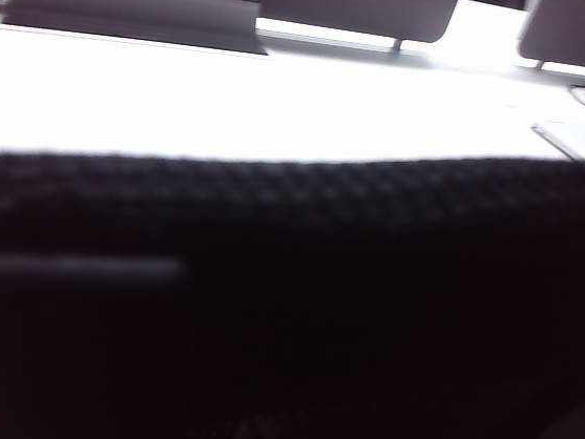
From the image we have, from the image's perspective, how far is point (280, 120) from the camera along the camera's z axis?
620 mm

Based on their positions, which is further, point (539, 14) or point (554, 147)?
point (539, 14)

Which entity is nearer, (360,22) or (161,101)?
(161,101)

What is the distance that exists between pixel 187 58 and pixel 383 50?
1.381ft

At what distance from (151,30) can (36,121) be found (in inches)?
14.62

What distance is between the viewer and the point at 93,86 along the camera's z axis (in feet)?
1.97

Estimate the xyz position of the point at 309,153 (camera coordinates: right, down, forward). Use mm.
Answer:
(20, -76, 555)

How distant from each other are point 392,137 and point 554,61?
686 mm

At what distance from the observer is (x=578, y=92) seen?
3.247 ft

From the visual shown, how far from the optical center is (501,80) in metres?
0.96

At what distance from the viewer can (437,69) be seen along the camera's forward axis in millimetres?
938

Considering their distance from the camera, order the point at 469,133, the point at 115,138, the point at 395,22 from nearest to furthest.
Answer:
the point at 115,138, the point at 469,133, the point at 395,22

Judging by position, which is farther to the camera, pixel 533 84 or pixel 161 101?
pixel 533 84

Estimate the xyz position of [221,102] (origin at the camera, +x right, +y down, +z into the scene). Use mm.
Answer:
(-93, -153, 631)

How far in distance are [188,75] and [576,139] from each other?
610mm

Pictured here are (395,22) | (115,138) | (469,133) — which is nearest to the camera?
(115,138)

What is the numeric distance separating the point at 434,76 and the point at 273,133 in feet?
1.51

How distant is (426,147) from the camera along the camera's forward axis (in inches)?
24.64

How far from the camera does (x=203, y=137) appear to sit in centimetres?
54.5

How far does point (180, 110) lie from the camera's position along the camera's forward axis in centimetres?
59.0

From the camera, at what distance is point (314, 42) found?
3.044ft

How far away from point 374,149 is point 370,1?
41.9 cm

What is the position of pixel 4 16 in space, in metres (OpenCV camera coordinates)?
(-0.434, -0.307, 0.750)
